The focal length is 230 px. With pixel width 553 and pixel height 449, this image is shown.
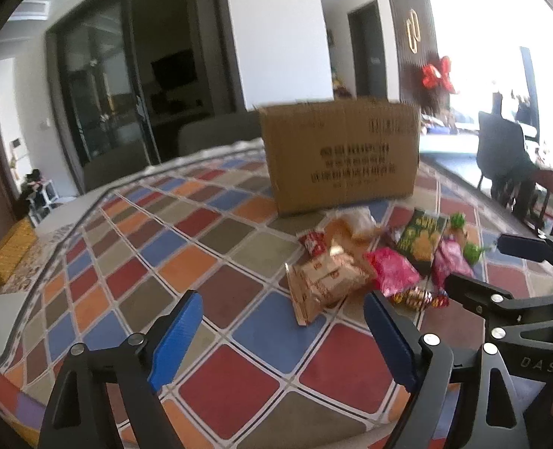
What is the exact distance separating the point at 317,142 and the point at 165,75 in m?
3.710

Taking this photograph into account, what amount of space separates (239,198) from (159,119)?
11.330 feet

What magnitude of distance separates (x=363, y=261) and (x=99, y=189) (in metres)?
0.961

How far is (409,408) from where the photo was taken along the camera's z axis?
3.8cm

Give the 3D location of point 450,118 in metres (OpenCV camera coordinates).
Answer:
(2.034, -1.270, 1.934)

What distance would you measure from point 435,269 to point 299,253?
16.0 centimetres

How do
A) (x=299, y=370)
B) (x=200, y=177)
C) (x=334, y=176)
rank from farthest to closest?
(x=200, y=177)
(x=334, y=176)
(x=299, y=370)

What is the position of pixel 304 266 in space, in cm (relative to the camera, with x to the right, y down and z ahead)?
(2.5, 3.8, 20.4)

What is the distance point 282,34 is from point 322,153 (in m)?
1.385

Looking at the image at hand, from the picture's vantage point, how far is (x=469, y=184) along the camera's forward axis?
1.143ft

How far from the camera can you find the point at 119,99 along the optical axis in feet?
4.083

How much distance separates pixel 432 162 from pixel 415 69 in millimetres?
2445

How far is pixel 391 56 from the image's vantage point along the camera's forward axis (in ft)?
6.139

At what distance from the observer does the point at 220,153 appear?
71.2 cm

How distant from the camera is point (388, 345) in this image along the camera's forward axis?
0.075 meters

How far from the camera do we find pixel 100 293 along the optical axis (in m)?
0.256

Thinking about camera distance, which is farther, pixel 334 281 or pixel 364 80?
pixel 364 80

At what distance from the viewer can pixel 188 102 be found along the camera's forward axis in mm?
2998

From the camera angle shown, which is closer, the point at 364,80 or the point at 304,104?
the point at 304,104

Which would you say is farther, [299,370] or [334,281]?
[334,281]

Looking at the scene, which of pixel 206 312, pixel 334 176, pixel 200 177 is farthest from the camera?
pixel 200 177

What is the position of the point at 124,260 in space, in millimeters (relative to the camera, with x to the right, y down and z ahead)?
(-246, 56, 313)

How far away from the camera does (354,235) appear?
0.256 meters
